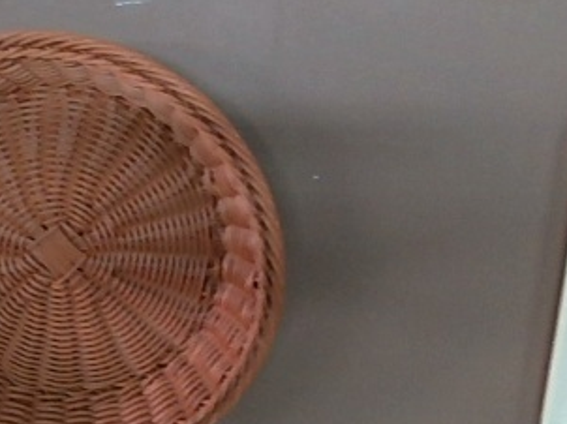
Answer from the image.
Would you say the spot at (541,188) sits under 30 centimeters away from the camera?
No.

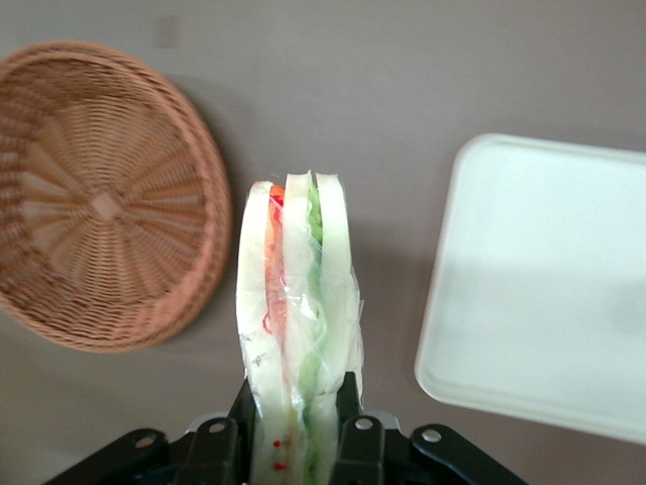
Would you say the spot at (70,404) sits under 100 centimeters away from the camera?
Yes.

